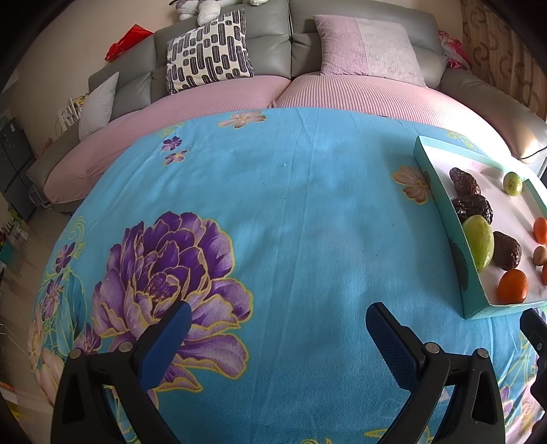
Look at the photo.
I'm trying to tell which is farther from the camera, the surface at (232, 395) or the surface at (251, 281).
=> The surface at (251, 281).
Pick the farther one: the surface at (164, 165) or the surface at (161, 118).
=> The surface at (161, 118).
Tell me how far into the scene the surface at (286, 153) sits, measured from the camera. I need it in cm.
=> 24.9 centimeters.
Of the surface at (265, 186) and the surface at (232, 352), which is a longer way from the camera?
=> The surface at (265, 186).
